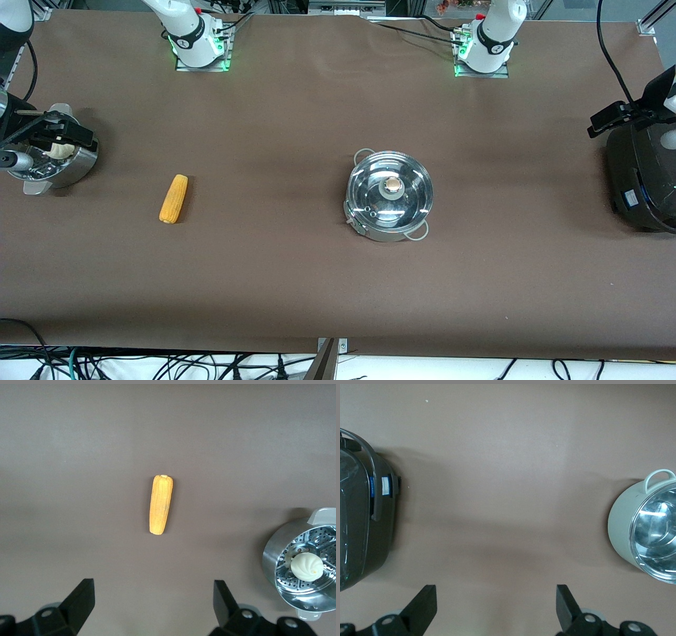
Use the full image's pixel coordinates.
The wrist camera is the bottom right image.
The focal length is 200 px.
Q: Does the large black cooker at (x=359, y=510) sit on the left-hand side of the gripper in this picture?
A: Yes.
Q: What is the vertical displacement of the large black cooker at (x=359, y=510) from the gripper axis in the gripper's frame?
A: Up 43 mm.
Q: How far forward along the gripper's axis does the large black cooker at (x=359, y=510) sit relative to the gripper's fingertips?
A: 273 mm.
